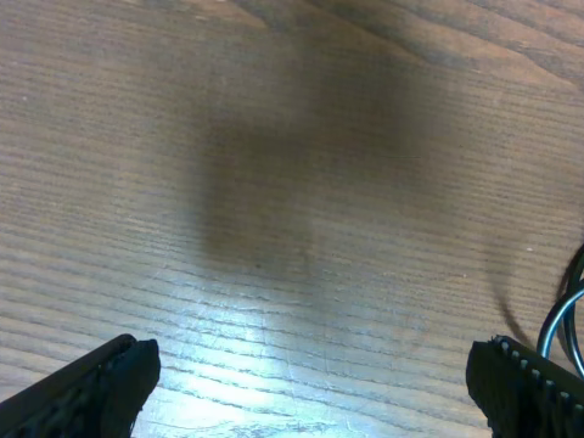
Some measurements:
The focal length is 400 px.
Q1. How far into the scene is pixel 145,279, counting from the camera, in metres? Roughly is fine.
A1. 0.19 m.

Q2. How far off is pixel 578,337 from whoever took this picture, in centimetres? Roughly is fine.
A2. 19 cm.

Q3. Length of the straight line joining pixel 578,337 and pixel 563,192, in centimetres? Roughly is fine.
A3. 8 cm.

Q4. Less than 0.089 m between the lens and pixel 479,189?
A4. No.

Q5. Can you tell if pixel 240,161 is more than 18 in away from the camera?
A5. No.

